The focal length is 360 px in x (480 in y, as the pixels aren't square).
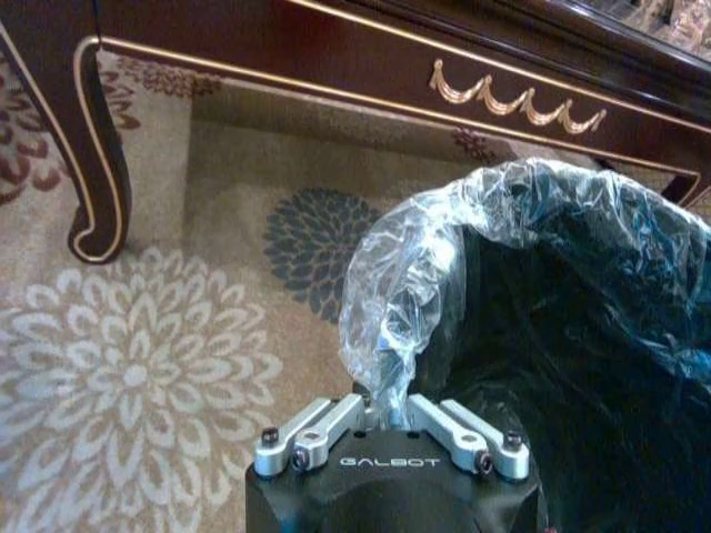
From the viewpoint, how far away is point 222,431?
55.0 centimetres

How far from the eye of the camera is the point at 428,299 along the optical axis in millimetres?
168

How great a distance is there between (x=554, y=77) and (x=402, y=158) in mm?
573

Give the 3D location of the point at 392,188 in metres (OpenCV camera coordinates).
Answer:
(0.096, -0.183, 1.097)

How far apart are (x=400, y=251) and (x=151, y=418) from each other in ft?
1.672

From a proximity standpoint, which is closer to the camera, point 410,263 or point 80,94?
point 410,263

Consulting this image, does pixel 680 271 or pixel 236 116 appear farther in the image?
pixel 236 116

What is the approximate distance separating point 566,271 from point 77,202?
0.848m

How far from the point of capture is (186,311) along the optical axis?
646 millimetres

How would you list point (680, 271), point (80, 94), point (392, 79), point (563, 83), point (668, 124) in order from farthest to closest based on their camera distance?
point (668, 124)
point (563, 83)
point (392, 79)
point (80, 94)
point (680, 271)

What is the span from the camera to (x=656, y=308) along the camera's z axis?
0.683ft

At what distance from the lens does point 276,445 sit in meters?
0.124

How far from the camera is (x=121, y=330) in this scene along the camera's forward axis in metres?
0.591

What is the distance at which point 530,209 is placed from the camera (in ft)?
0.676

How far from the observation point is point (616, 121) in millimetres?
819

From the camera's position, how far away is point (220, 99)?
1085 mm

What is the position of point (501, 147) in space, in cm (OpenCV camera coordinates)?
(60.4, -39.0, 154.6)

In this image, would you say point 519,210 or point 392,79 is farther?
point 392,79

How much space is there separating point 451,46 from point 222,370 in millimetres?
568

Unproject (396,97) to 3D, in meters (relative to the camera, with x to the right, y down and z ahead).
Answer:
(0.062, -0.227, 0.639)

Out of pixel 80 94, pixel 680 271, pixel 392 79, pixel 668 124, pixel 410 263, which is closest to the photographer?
pixel 410 263

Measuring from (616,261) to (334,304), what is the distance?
0.596 meters

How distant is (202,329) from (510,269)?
1.855 feet
